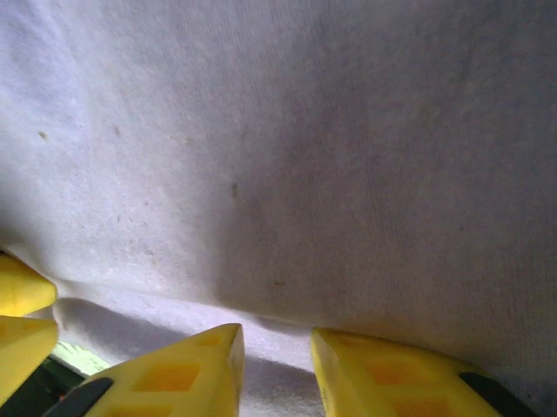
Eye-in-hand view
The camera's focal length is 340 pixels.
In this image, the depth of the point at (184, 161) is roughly eight centimetres.
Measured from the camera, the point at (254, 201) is eight centimetres away.
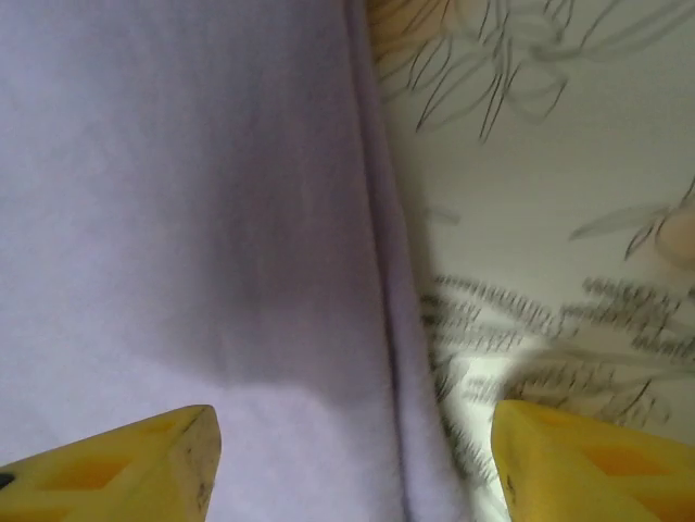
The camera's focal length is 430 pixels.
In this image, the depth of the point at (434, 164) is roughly eight centimetres.
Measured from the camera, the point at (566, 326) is eight centimetres away.
